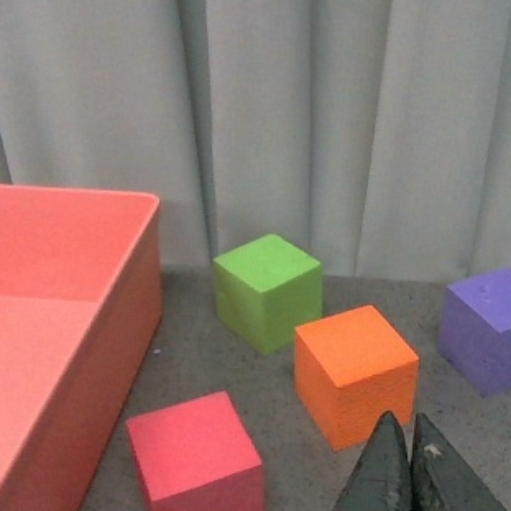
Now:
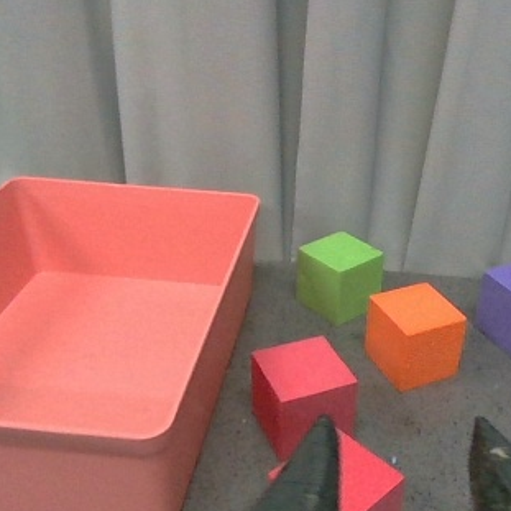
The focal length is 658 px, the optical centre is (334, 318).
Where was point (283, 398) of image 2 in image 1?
[156, 495]
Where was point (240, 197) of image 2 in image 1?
[134, 198]
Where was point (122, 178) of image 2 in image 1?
[2, 169]
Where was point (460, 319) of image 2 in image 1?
[410, 359]
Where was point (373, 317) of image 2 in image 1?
[300, 357]
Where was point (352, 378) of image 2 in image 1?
[254, 459]
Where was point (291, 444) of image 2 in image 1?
out of view
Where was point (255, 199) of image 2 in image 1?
[154, 199]
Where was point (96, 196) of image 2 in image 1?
out of view
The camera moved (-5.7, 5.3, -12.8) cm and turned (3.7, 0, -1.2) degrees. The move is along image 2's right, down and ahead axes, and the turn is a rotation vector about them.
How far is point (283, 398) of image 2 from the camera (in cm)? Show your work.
In image 1: (156, 495)
Lens distortion: small
Without the rotation = (156, 495) rotated by (-3.7, 0, 1.2) degrees = (148, 538)
Parallax in y = 538 - 398 = 140 px
Pixels from centre = 538 - 318 = 220 px
Depth = (focal length · move down - pixels from centre · move ahead) / parallax = (658 · 5.3 - 220 · (-12.8)) / 140 = (3487.4 - (-2816)) / 140 = 6303.4 / 140 = 45.0 cm
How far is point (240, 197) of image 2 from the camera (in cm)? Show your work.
In image 1: (134, 198)
Lens distortion: small
Without the rotation = (134, 198) rotated by (-3.7, 0, 1.2) degrees = (138, 237)
Parallax in x = 138 - 240 = -102 px
Pixels from centre = 138 - 334 = -196 px
Depth = (focal length · move right - pixels from centre · move ahead) / parallax = (658 · (-5.7) - (-196) · (-12.8)) / (-102) = (-3750.6 - 2508.8) / (-102) = -6259.4 / (-102) = 61.4 cm
